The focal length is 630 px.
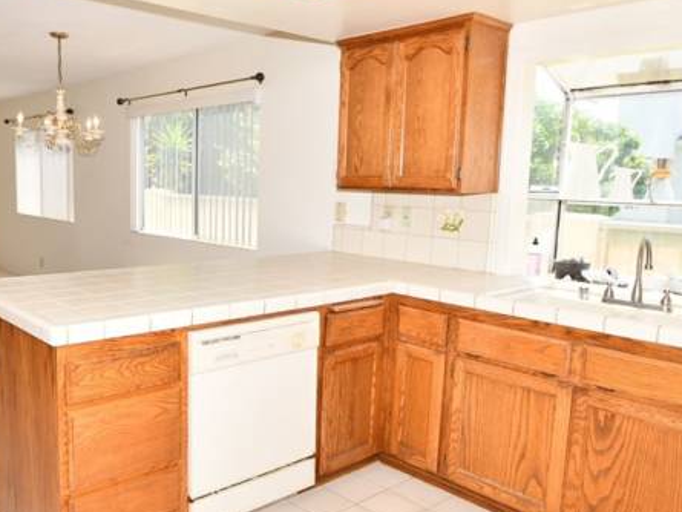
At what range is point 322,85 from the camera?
3.85 m

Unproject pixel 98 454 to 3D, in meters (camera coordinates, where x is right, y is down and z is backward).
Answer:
(-0.78, 0.64, -1.95)

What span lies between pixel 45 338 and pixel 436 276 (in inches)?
72.0

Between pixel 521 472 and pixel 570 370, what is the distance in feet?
1.57

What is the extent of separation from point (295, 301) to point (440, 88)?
1.28 metres

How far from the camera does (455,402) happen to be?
109 inches

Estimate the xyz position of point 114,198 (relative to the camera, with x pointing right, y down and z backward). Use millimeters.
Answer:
(-2147, -545, -5757)

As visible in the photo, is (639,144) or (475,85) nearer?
(475,85)

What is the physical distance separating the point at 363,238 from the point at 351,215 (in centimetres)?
16

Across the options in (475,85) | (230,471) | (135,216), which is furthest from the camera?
(135,216)

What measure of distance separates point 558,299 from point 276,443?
4.11 ft

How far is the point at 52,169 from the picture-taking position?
6.88 meters

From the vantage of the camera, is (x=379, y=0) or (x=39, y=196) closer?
(x=379, y=0)

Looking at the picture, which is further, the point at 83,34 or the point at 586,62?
the point at 83,34

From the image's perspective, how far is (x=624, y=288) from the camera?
2.97m

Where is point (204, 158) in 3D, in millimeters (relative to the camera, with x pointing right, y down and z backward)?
(-1082, -767, -4898)

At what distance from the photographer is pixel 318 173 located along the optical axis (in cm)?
394

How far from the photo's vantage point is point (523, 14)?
3.00 meters

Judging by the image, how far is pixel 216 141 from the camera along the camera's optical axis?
15.6ft

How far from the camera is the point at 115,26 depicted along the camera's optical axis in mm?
3923

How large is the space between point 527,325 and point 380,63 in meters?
1.52

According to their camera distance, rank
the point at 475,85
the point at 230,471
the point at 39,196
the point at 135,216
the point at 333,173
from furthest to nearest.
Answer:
the point at 39,196 → the point at 135,216 → the point at 333,173 → the point at 475,85 → the point at 230,471

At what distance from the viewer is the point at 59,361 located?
1.80 m
